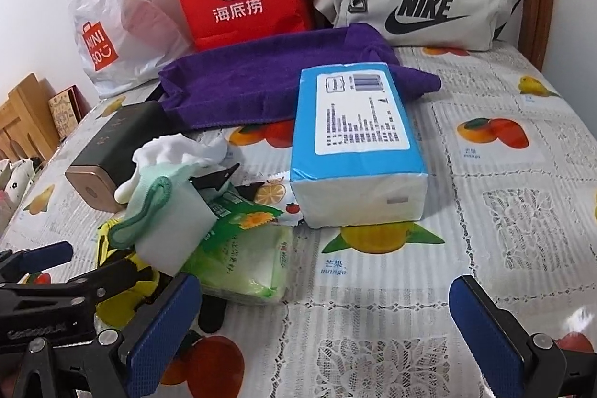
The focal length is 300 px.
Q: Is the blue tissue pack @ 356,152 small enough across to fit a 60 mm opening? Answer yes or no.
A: no
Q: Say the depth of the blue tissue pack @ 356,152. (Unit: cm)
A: 19.2 cm
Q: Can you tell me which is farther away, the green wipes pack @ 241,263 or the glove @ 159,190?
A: the green wipes pack
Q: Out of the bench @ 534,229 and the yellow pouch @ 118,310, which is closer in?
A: the yellow pouch
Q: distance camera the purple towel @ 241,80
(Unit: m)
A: 0.411 m
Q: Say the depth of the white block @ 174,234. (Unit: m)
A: 0.156 m
